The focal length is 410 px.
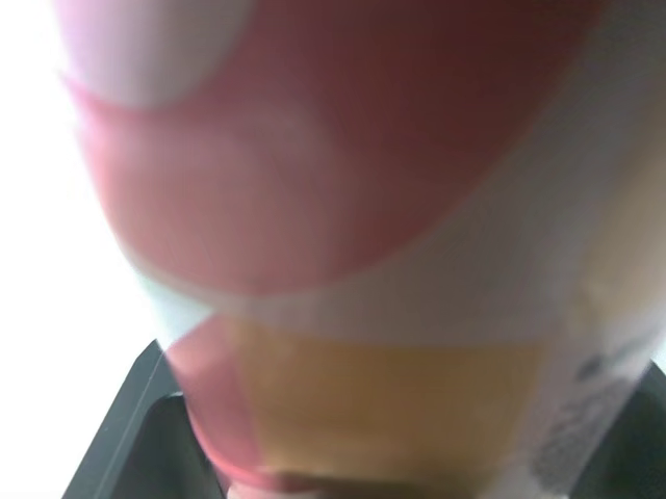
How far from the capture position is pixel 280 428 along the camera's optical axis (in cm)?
6.2

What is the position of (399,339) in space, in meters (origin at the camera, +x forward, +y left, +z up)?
(0.054, -0.009, -0.012)

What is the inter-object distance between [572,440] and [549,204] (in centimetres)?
3.9

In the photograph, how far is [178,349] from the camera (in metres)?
0.06

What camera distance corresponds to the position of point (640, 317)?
0.217ft

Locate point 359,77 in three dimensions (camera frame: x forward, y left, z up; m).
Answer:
(0.043, -0.003, 0.018)

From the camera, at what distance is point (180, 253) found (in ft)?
0.20

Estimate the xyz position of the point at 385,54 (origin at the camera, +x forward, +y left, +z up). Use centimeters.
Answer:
(4.2, -0.5, 2.0)

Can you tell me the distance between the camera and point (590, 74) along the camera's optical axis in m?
0.04

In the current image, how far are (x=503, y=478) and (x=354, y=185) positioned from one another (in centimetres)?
5.6

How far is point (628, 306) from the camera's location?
0.206 ft

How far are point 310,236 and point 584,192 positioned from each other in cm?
3.4

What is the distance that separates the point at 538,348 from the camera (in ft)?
0.19

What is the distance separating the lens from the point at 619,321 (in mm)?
62

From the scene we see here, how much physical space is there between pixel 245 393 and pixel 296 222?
0.03 meters

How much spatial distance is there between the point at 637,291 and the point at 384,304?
42 millimetres

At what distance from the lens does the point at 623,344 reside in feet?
0.21
